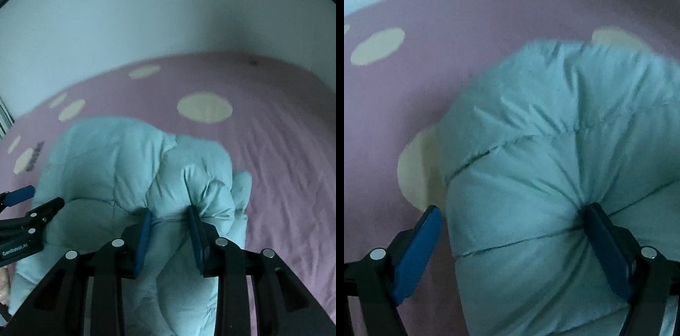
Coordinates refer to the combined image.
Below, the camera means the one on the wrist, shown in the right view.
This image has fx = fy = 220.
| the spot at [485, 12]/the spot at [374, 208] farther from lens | spot at [485, 12] |
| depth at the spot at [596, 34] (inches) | 10.2 |
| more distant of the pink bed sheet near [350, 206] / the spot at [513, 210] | pink bed sheet near [350, 206] |
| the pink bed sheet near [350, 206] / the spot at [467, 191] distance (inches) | 5.5 |
